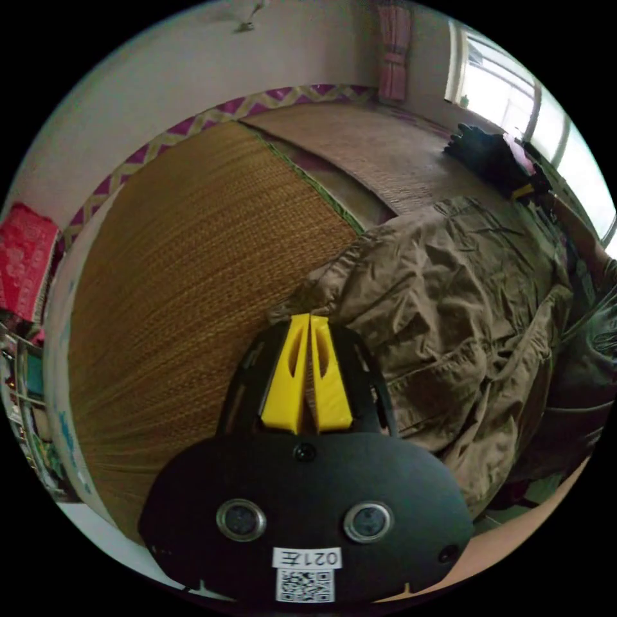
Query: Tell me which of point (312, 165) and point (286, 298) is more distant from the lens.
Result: point (312, 165)
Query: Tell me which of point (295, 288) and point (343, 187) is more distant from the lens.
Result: point (343, 187)
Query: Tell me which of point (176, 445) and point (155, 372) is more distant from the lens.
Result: point (155, 372)
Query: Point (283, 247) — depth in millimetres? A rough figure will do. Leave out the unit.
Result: 293
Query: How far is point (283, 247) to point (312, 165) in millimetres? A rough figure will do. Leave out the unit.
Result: 327
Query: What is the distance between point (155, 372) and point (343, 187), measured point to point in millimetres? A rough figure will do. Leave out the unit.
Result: 540
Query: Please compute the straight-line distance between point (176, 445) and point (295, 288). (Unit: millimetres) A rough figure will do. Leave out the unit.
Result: 328
